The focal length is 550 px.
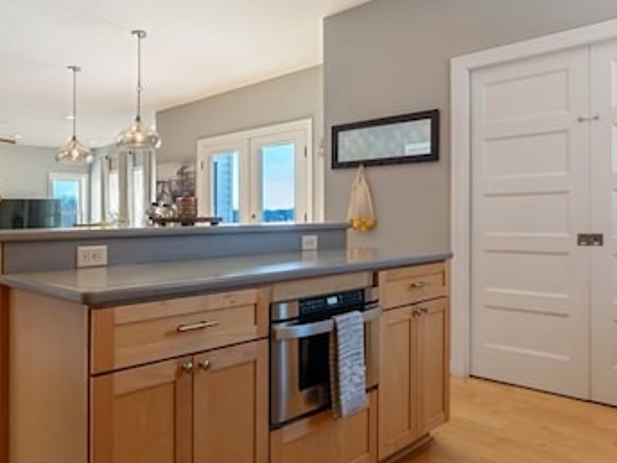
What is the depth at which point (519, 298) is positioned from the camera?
356 centimetres

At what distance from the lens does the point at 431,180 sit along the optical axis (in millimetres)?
3845

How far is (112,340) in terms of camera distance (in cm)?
134

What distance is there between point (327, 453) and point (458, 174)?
2217 millimetres

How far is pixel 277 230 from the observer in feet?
8.91

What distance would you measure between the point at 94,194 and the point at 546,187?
32.8 ft

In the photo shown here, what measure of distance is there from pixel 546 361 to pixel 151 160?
6401mm

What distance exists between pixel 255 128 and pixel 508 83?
332 centimetres

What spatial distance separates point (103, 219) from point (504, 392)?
892 cm

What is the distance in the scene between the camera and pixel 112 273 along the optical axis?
1.68 metres

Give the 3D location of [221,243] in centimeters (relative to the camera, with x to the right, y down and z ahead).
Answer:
(-39, 5, 241)

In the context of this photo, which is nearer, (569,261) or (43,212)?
(569,261)

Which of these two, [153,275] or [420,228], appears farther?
[420,228]

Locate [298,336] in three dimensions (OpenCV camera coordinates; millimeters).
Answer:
(-41, 345, 1841)

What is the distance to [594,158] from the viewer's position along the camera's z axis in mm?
3241

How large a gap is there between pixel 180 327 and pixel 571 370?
106 inches

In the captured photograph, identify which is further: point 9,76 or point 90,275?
point 9,76

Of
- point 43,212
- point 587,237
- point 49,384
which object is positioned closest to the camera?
point 49,384

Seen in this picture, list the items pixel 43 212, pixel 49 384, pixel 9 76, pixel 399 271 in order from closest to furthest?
pixel 49 384 → pixel 399 271 → pixel 9 76 → pixel 43 212

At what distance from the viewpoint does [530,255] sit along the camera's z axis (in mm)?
3516

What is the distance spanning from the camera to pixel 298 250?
9.30 ft

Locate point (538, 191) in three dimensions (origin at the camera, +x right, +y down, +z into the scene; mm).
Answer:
(1335, -245, 3451)

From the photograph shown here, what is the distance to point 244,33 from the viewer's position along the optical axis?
453cm
